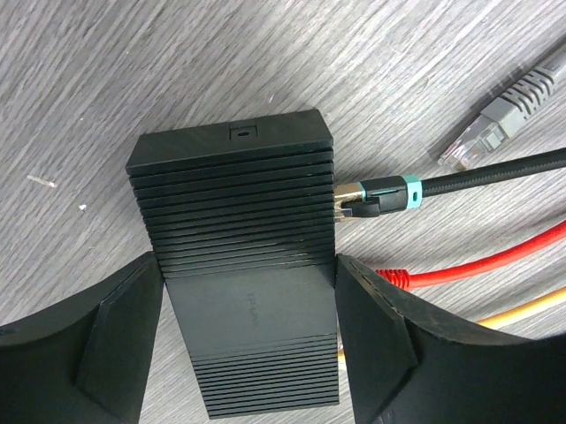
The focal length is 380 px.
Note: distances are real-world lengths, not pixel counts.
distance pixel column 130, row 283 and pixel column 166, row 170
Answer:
~3.7cm.
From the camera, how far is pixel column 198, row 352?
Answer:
~16.2cm.
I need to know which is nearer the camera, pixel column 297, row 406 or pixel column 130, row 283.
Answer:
Pixel column 130, row 283.
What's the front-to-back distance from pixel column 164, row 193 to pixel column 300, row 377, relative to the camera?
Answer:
~5.1cm.
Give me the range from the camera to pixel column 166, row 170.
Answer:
~11.8cm.
